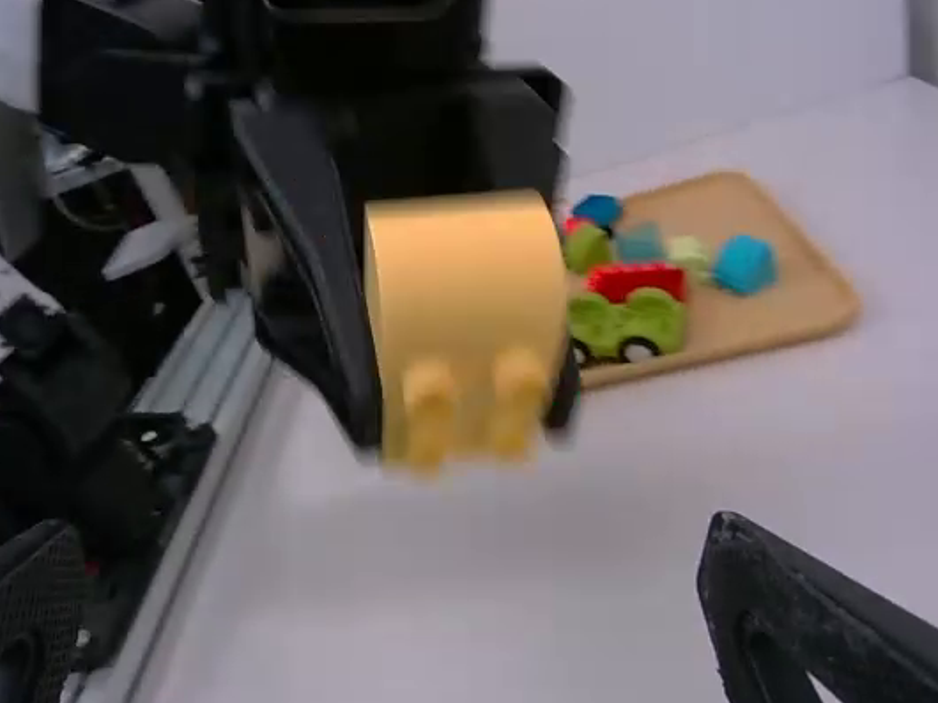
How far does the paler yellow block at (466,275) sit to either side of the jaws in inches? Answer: Right by 0.5 in.
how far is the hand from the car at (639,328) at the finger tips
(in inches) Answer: Roughly 16.9 in.
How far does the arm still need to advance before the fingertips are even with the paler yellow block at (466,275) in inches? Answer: Roughly 1.4 in.
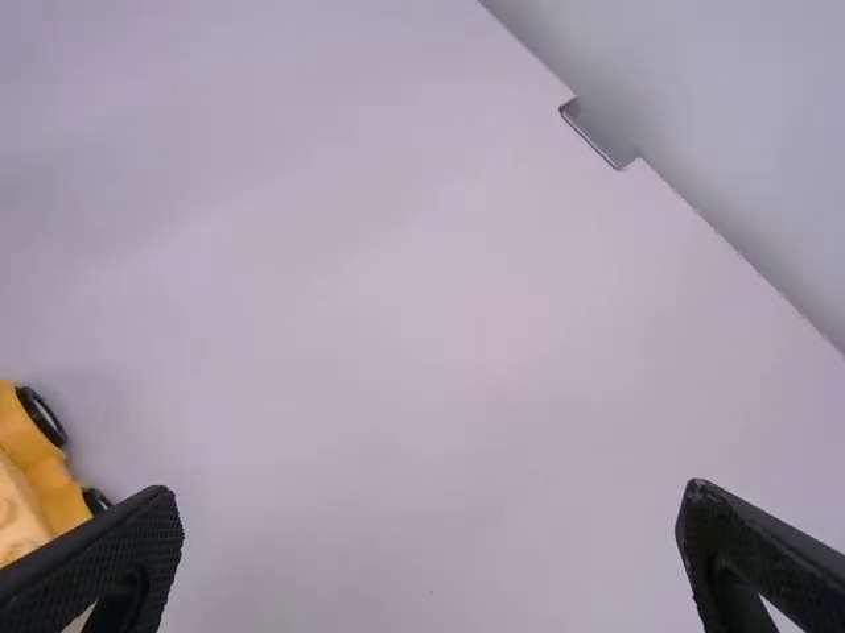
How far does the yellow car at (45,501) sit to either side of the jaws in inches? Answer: Left by 5.2 in.
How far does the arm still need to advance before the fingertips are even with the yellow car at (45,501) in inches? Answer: Roughly 2.4 in.
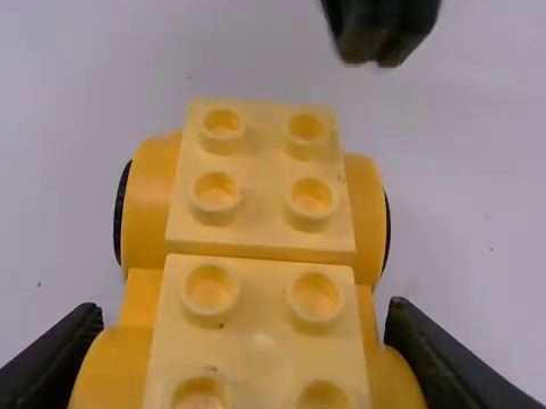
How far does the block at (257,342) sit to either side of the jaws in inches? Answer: Right by 0.1 in.
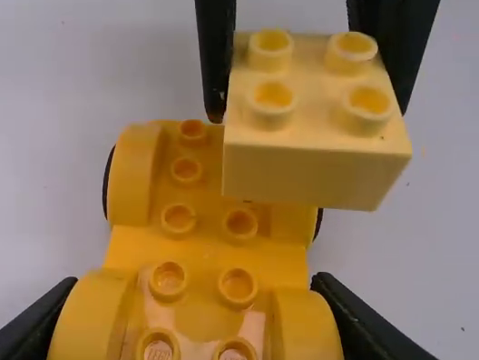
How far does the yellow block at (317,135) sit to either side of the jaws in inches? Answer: Right by 0.8 in.
